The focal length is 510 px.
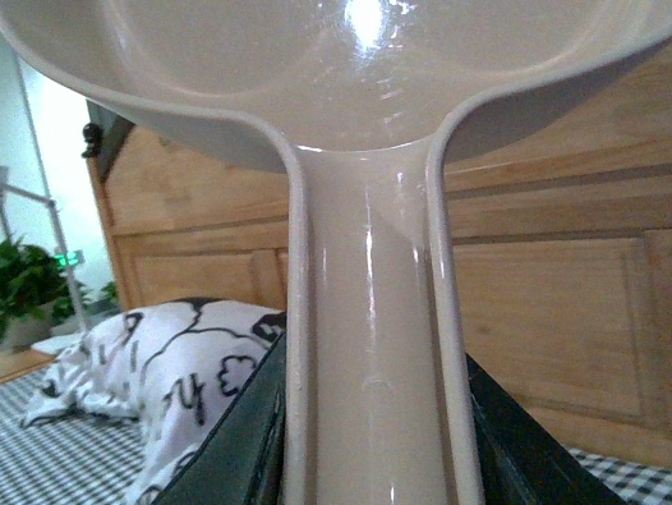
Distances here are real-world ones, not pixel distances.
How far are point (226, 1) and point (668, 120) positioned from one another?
1.597 ft

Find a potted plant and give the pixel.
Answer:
(7,292)

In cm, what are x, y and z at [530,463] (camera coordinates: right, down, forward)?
(2.6, 2.8, 6.9)

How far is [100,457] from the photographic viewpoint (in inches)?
31.61

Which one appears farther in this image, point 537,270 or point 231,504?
point 537,270

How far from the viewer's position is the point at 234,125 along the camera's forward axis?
0.101 m

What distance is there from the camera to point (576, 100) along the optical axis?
0.102m

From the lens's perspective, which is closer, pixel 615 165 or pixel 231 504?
pixel 231 504

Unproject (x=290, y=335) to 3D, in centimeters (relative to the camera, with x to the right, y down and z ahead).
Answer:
(-0.7, 1.4, 8.4)

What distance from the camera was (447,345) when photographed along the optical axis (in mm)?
81

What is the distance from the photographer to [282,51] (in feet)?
0.580

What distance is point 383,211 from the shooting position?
103 mm

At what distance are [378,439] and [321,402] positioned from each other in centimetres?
1.1

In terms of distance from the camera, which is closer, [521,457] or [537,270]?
[521,457]

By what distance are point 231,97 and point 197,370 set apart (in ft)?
1.895

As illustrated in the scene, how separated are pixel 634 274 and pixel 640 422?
0.584 feet

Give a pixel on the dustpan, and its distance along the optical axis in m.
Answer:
[346,56], 0.171 m

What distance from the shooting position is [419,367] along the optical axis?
0.284 feet

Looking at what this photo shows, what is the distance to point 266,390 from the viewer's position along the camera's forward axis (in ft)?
0.265
